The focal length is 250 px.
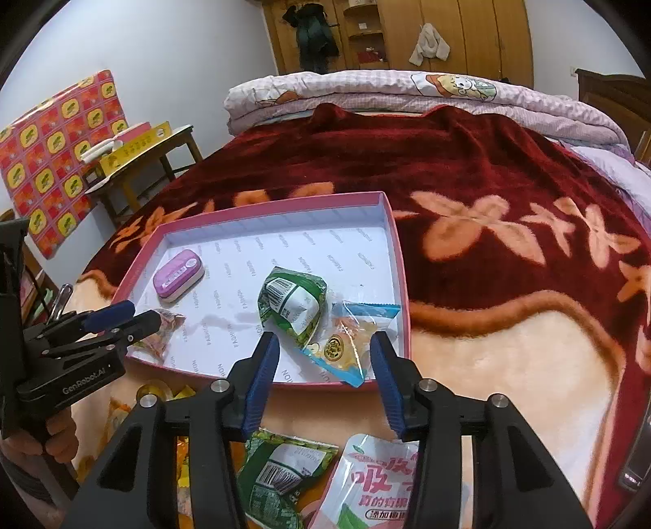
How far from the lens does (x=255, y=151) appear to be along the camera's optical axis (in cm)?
53.2

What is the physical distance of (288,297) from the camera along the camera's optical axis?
0.157m

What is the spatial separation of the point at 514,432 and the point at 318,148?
1.668ft

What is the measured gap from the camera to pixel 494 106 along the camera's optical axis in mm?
613

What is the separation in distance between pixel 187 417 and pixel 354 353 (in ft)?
0.307

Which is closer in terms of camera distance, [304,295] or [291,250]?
[304,295]

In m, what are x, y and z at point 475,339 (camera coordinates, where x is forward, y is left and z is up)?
(0.150, -0.105, -0.046)

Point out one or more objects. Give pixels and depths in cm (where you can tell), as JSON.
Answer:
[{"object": "green packet", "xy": [281, 476], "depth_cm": 9.0}, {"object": "blue-edged clear packet", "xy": [354, 346]}, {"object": "pink-and-white pouch", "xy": [374, 484], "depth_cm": 8.2}]

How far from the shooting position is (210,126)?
5.580ft

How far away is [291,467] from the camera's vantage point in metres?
0.097

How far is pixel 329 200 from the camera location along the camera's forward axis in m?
0.237

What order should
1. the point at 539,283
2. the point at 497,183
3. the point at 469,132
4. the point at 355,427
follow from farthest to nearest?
the point at 469,132 → the point at 497,183 → the point at 539,283 → the point at 355,427

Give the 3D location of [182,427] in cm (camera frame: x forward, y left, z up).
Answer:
(6.1, 4.7, -5.1)

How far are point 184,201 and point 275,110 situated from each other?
2.322ft

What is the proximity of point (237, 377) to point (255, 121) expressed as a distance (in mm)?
1095

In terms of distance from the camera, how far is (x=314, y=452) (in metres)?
0.113

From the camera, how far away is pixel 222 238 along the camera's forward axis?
27.0 cm

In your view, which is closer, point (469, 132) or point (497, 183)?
point (497, 183)
